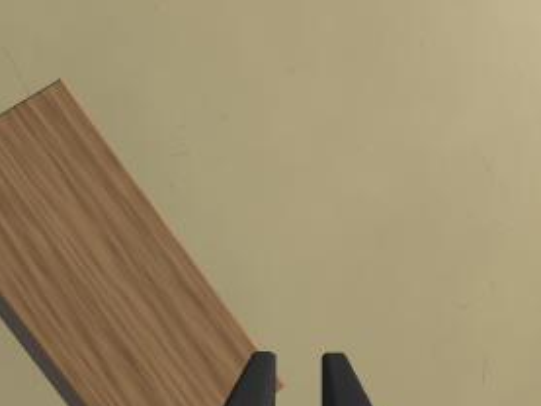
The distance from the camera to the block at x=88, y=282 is 19.6 centimeters.
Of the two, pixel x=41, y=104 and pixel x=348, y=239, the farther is pixel x=348, y=239.
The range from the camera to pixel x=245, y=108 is 28.4 centimeters.
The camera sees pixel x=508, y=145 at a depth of 32.9 centimeters.
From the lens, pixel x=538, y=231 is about 32.9 centimeters away.
